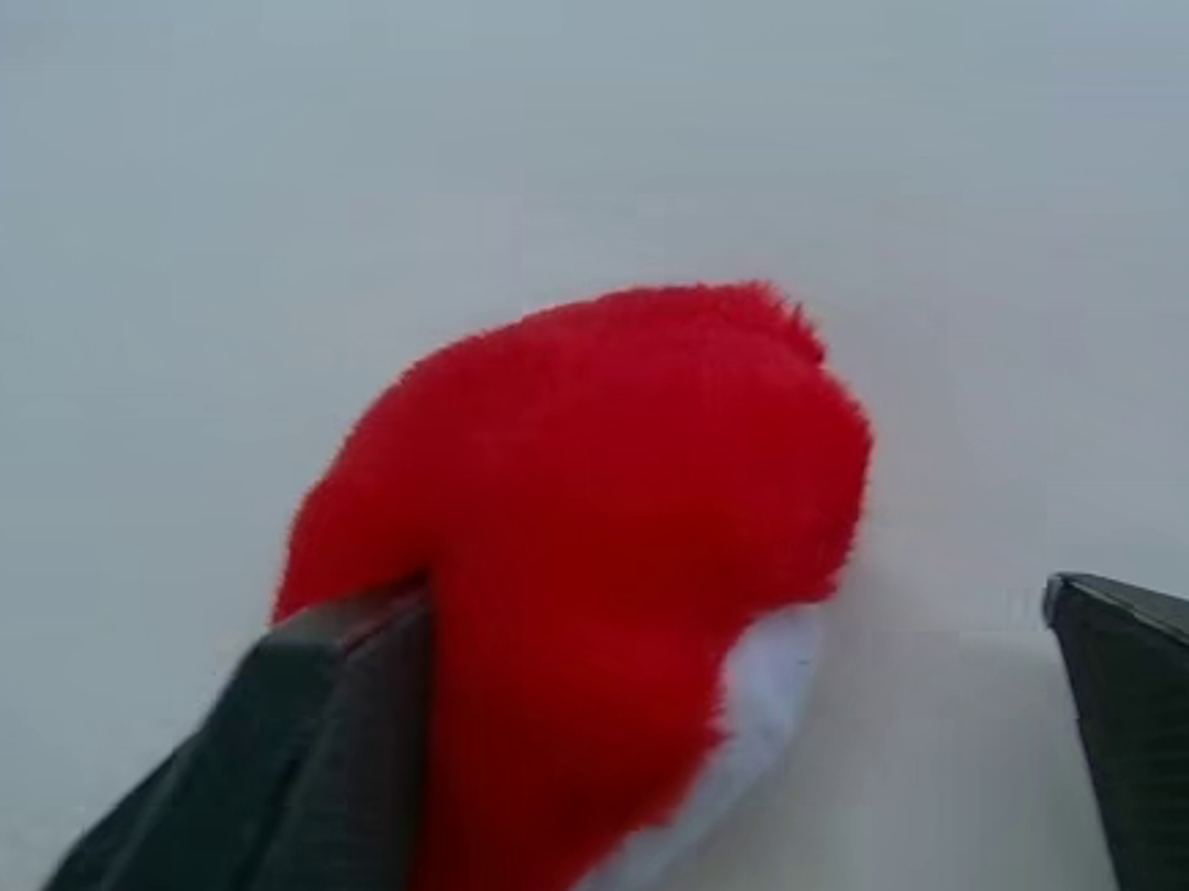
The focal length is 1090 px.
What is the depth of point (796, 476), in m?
0.093
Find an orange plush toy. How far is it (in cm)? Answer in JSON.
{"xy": [621, 479], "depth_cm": 8.7}
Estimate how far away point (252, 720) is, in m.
0.066
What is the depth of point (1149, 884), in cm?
8.0
